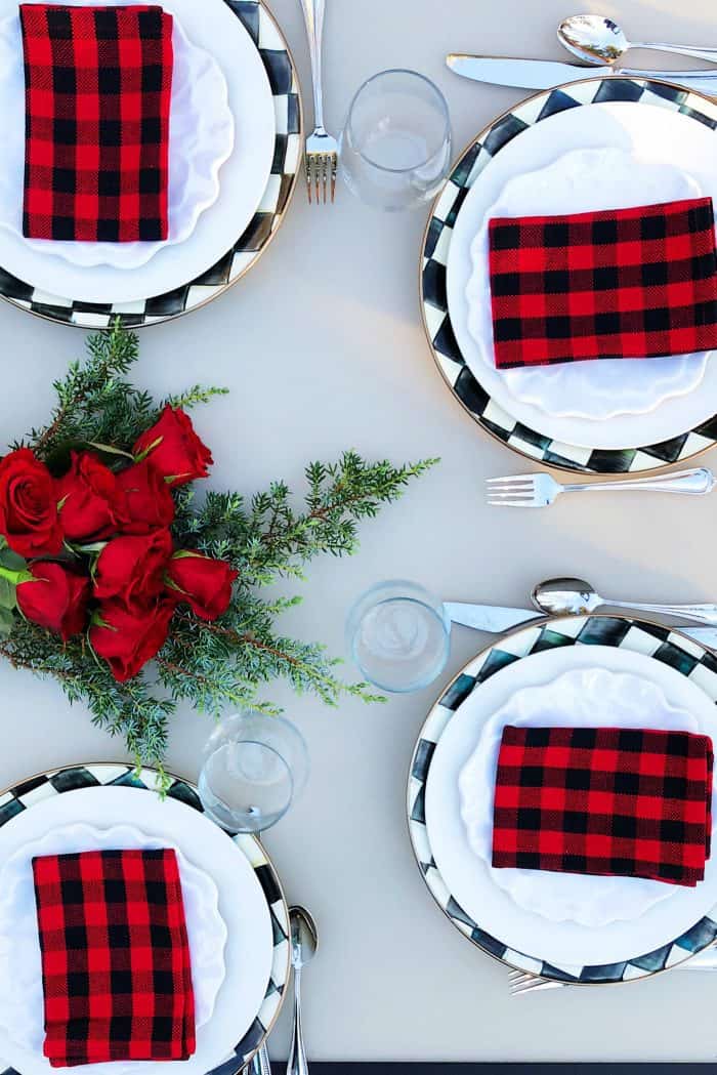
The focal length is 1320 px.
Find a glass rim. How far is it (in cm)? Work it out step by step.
Location: (440, 104)
Opposite edges: (395, 174), (406, 68)
Span in the image = sqrt((406 - 395)^2 + (174 - 68)^2) = 107 px
True span: about 7.9 cm
Distance from the camera = focal length * true span / span in the image = 1320 * 7.9 / 107 = 97.5 cm
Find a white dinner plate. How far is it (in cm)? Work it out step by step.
Location: (585, 376)
Opposite edges: (577, 151), (587, 417)
Span in the image = sqrt((587 - 577)^2 + (417 - 151)^2) = 266 px
True span: about 20.3 cm
Distance from the camera = focal length * true span / span in the image = 1320 * 20.3 / 266 = 100.7 cm
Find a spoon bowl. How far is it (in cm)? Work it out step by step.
Location: (565, 596)
Opposite edges: (530, 594), (602, 598)
Span in the image = sqrt((602 - 530)^2 + (598 - 594)^2) = 72 px
True span: about 5.7 cm
Distance from the camera = focal length * true span / span in the image = 1320 * 5.7 / 72 = 104.5 cm
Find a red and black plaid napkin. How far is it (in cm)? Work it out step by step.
Location: (114, 957)
Opposite edges: (101, 852), (125, 1058)
Span in the image = sqrt((125 - 101)^2 + (1058 - 852)^2) = 207 px
True span: about 16.2 cm
Distance from the camera = focal length * true span / span in the image = 1320 * 16.2 / 207 = 103.3 cm
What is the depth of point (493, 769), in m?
1.033
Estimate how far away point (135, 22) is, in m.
0.978
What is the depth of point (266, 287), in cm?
105.0
